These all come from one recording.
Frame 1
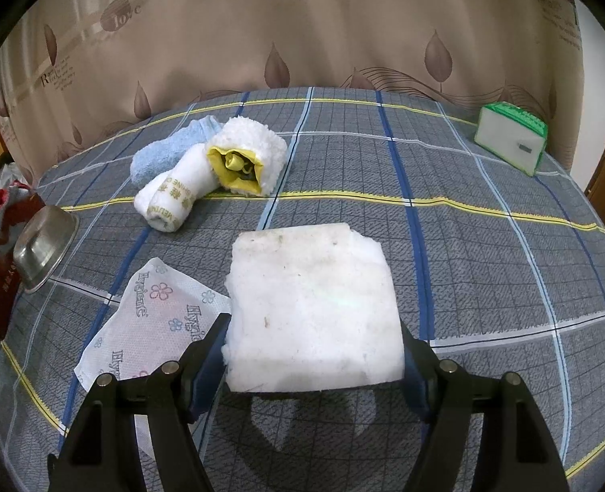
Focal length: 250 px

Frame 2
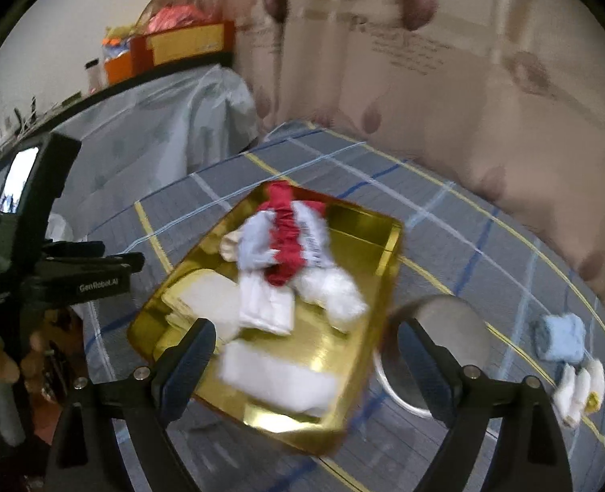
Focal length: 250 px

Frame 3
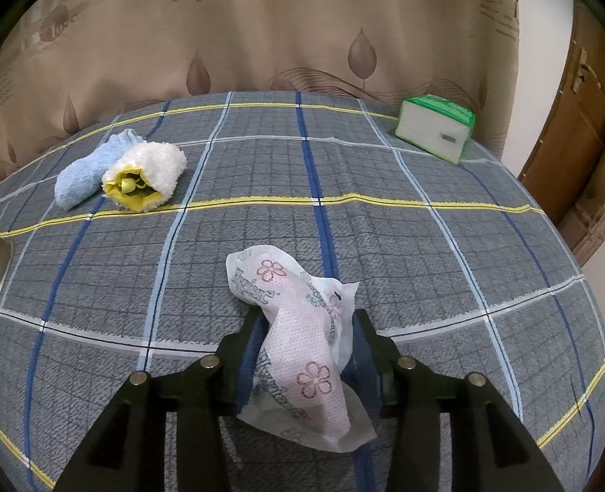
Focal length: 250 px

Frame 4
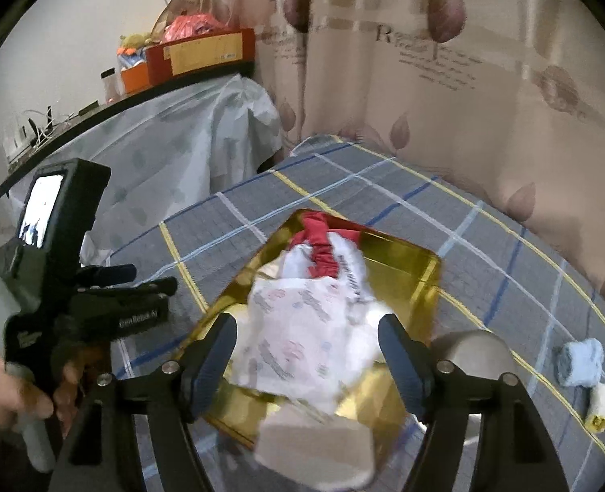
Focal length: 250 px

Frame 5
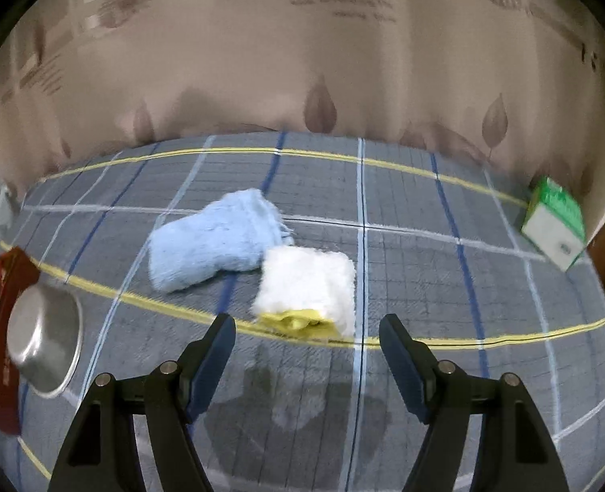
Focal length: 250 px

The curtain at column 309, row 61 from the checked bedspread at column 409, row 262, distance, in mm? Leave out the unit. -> 257
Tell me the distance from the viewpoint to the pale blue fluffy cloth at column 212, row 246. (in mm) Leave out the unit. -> 176
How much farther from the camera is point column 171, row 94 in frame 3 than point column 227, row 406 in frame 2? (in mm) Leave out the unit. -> 153
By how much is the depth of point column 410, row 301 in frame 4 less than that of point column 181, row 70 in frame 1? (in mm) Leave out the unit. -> 72
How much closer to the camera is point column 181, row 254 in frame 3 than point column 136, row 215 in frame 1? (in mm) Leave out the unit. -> 49
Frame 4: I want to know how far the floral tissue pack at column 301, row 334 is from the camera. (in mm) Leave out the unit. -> 167
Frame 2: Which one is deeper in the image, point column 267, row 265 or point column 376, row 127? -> point column 376, row 127
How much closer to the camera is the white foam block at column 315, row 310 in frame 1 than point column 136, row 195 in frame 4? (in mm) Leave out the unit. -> 545
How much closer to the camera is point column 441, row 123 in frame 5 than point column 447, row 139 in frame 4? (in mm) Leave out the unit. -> 99
